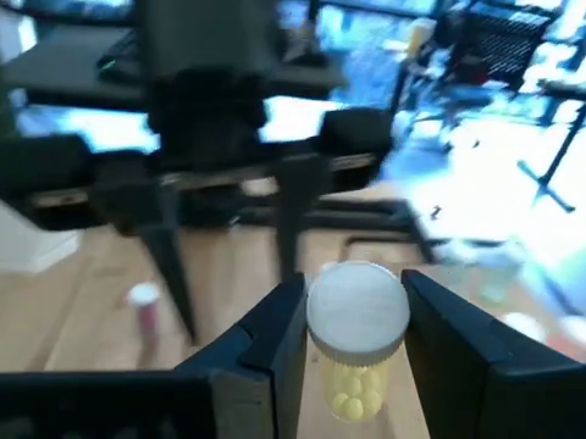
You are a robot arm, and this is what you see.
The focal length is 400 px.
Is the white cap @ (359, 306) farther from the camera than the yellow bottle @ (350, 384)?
No.
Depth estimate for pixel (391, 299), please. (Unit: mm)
90
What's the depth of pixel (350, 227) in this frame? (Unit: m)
0.692
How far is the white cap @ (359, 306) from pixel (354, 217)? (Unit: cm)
62.4
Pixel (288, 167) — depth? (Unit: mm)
214
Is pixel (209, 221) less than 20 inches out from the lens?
No.
